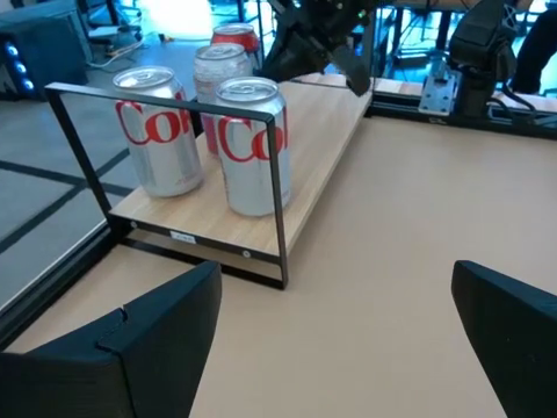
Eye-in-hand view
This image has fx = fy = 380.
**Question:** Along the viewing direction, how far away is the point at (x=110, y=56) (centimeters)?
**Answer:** 332.7 centimeters

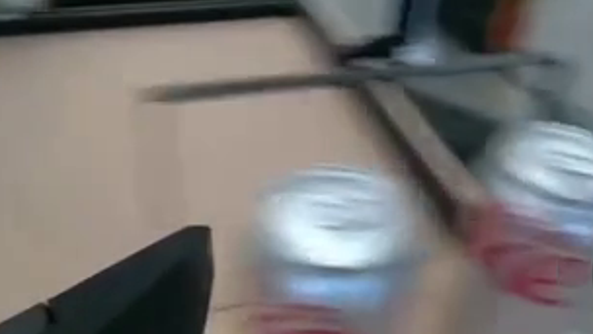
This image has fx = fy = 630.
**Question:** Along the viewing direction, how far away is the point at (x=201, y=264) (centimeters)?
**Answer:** 10.2 centimeters

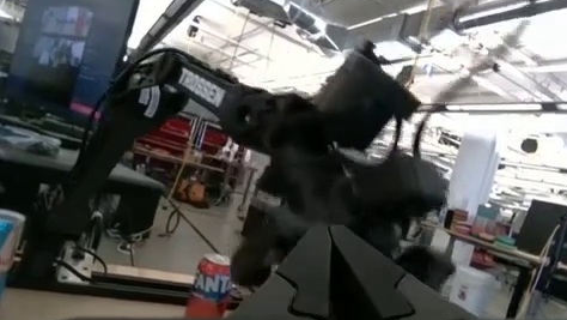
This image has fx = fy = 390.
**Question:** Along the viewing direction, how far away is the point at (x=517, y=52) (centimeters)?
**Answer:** 385.2 centimeters

